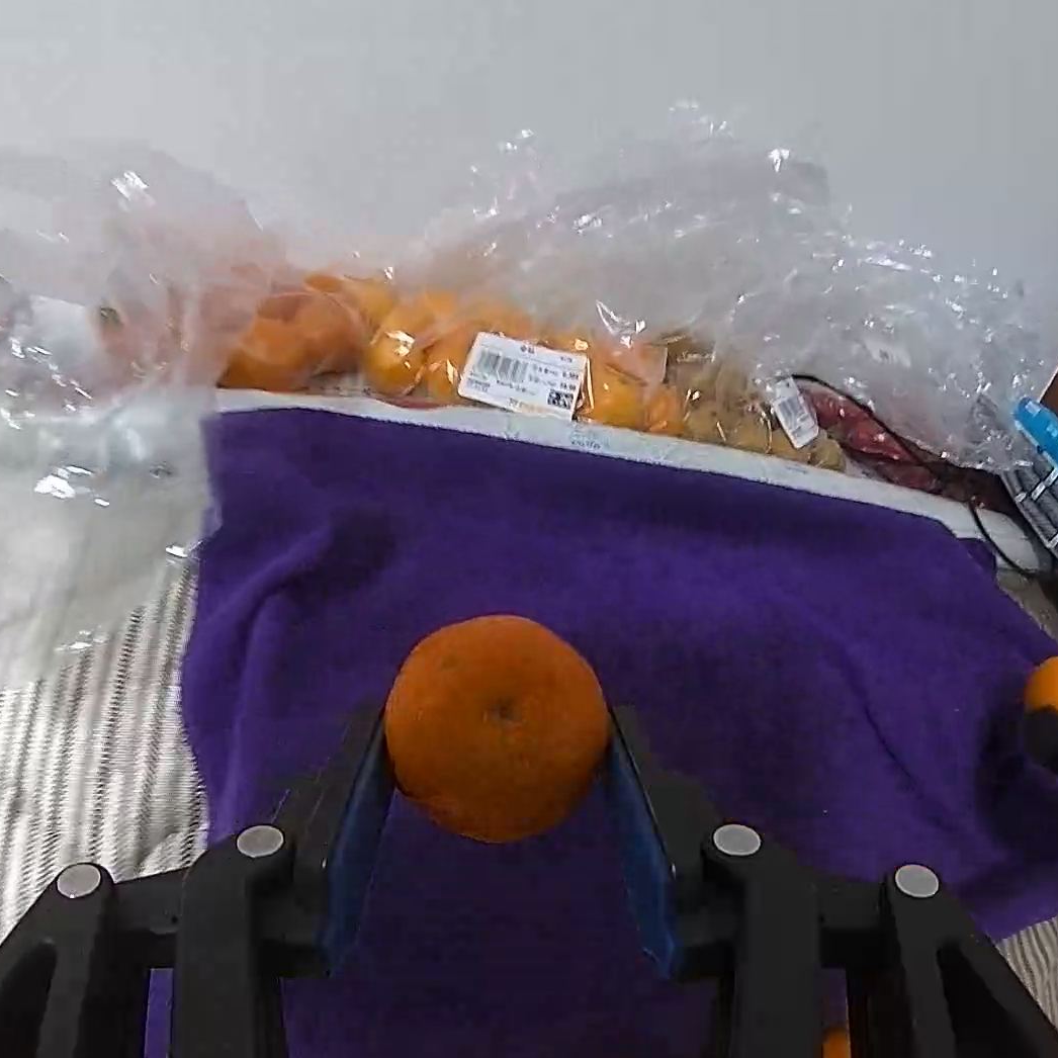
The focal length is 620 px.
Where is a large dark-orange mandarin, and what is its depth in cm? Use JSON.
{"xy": [495, 723], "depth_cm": 10.0}
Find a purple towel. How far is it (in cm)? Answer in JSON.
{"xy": [689, 630], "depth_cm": 23.5}
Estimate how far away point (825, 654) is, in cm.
23.8
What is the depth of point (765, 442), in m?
0.303
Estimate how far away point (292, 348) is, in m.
0.279
